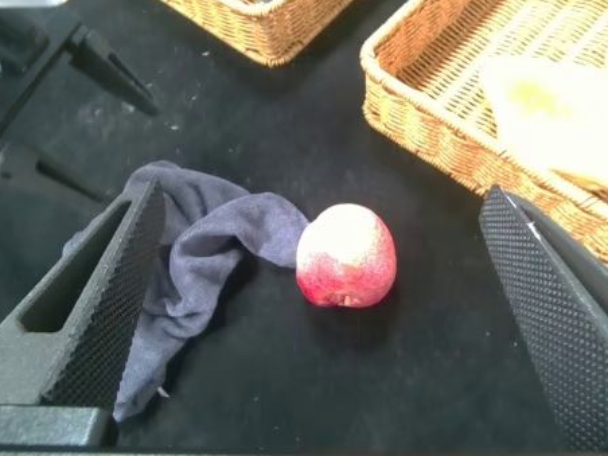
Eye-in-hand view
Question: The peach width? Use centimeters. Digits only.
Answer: 6.6

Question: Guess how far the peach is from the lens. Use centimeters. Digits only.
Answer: 27.5

